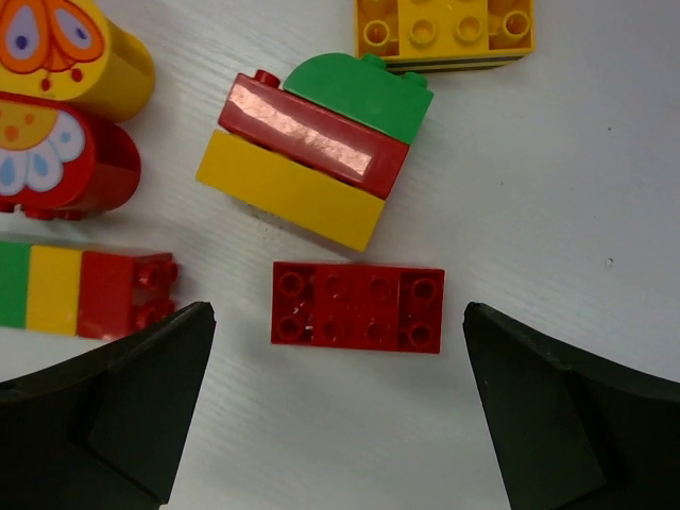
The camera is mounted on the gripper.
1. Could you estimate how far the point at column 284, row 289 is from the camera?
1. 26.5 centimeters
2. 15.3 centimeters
2. 15.3 centimeters
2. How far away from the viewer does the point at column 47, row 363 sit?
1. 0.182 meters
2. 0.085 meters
1. 0.182 meters
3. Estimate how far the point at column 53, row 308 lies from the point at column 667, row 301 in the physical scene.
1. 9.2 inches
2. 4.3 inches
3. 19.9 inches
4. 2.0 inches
1. 9.2 inches
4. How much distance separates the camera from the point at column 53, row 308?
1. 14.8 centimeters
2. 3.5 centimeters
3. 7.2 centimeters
1. 14.8 centimeters
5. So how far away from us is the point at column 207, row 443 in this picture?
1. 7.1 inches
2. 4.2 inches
1. 7.1 inches
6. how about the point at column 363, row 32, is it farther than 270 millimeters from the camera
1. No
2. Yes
1. No
